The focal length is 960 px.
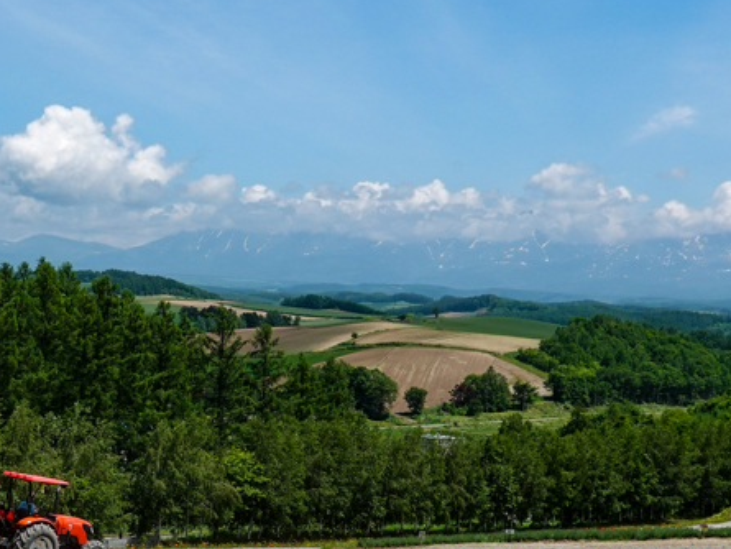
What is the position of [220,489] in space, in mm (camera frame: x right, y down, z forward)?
(-7168, 10720, 46666)

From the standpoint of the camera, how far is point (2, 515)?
2218 centimetres

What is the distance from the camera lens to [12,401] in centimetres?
4801

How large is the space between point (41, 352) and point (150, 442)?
1068cm

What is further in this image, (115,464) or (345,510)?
(345,510)

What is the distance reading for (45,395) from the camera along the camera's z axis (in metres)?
50.9

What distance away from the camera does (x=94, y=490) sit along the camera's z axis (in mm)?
39532

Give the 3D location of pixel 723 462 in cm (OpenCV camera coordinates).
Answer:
(2927, 1604, 8579)

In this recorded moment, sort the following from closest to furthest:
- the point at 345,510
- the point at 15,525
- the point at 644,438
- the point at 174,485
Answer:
the point at 15,525
the point at 174,485
the point at 345,510
the point at 644,438

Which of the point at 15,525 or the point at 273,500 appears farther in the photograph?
the point at 273,500

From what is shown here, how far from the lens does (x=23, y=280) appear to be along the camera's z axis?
210 feet

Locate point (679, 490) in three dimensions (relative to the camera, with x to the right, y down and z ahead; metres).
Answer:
(25.11, 17.94, 83.06)

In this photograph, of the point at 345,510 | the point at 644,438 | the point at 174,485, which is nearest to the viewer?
the point at 174,485

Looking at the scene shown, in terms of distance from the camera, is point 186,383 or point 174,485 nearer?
point 174,485

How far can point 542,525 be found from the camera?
76538 millimetres

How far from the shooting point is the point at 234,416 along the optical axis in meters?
67.3

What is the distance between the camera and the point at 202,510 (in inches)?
1807

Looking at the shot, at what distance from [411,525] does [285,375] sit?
755 inches

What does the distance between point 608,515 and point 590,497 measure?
158 inches

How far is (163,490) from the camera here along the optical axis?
1777 inches

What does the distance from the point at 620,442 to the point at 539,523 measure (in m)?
10.7

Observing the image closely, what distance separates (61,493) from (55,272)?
24586 millimetres

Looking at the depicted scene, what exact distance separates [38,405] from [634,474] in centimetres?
5039
